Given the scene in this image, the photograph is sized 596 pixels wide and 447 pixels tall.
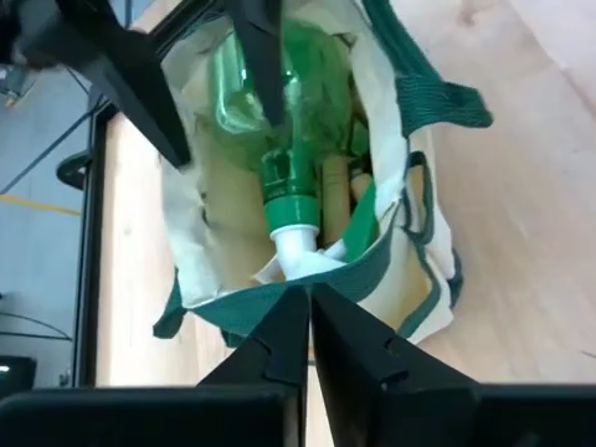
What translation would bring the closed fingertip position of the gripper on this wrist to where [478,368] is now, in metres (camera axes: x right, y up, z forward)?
(0.100, -0.061, 0.123)

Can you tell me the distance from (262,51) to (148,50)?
67mm

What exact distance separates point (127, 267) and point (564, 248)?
16.19 inches

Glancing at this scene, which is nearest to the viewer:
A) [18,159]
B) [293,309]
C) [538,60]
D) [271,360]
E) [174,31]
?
[271,360]

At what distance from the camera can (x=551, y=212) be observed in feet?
0.78

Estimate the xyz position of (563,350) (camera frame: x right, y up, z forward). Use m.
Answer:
(0.136, -0.065, 0.215)

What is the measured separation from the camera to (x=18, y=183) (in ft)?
10.46

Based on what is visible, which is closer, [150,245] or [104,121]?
[150,245]

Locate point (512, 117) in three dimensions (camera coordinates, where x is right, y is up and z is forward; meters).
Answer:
(0.136, 0.068, 0.268)

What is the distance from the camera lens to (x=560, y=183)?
0.791 ft

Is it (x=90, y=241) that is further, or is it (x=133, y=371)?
(x=90, y=241)

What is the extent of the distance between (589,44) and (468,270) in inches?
6.11

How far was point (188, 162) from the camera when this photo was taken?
0.579 ft

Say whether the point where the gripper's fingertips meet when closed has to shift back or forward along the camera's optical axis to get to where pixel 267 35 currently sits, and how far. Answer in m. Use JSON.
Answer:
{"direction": "forward", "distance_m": 0.039}

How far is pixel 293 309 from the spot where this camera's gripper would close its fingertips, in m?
0.02

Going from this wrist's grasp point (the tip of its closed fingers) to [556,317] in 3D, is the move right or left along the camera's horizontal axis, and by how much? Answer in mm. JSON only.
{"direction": "right", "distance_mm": 135}

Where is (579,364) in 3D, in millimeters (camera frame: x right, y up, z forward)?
(140, -70, 210)

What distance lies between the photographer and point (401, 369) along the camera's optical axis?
63mm

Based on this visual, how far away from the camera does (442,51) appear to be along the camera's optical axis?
31.2 cm

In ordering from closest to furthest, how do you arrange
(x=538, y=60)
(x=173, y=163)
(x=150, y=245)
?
(x=173, y=163) < (x=538, y=60) < (x=150, y=245)

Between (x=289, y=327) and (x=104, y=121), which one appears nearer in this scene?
(x=289, y=327)

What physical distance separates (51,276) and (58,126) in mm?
1369

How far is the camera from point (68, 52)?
0.506 feet

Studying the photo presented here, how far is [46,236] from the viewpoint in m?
2.56

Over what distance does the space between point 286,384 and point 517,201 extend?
23.6 cm

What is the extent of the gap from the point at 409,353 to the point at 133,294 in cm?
41.8

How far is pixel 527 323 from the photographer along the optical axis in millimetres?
227
